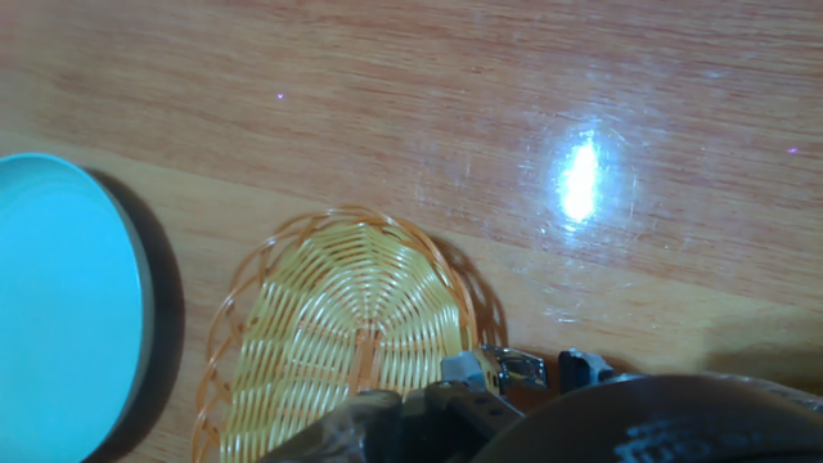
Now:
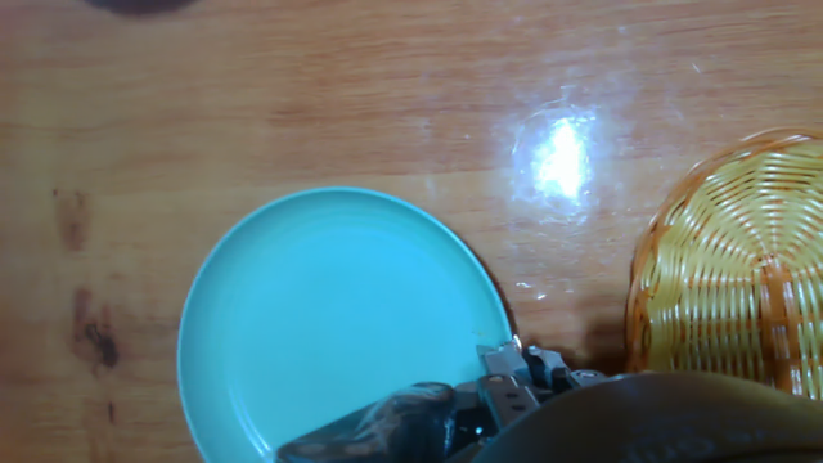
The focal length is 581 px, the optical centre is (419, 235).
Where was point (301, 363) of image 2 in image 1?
[25, 303]
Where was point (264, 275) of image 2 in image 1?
[14, 218]
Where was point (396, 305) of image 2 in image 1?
[100, 275]
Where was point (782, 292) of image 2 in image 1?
[372, 357]
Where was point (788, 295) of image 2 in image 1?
[377, 361]
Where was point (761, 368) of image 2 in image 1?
hidden
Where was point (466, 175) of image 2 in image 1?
[181, 175]
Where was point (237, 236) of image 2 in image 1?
out of view
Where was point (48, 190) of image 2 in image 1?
out of view
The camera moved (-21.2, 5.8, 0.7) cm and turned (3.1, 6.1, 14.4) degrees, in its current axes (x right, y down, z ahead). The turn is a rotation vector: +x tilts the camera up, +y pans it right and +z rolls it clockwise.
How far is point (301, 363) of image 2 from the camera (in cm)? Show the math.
Match in image 1: (25, 303)
Lens distortion: small
Corrected for the turn = (25, 303) rotated by (-3.1, -6.1, -14.4) degrees = (-41, 455)
Shift in x = -41 - 301 = -342 px
Pixels from centre = -41 - 419 = -460 px
Depth = (focal length * move right - pixels from centre * move ahead) / shift = (581 * (-21.2) - (-460) * 0.7) / (-342) = (-12317.2 - (-322)) / (-342) = -11995.2 / (-342) = 35.1 cm
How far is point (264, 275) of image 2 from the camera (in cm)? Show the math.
Match in image 1: (14, 218)
Lens distortion: small
Corrected for the turn = (14, 218) rotated by (-3.1, -6.1, -14.4) degrees = (-74, 368)
Shift in x = -74 - 264 = -338 px
Pixels from centre = -74 - 419 = -493 px
Depth = (focal length * move right - pixels from centre * move ahead) / shift = (581 * (-21.2) - (-493) * 0.7) / (-338) = (-12317.2 - (-345.1)) / (-338) = -11972.1 / (-338) = 35.4 cm
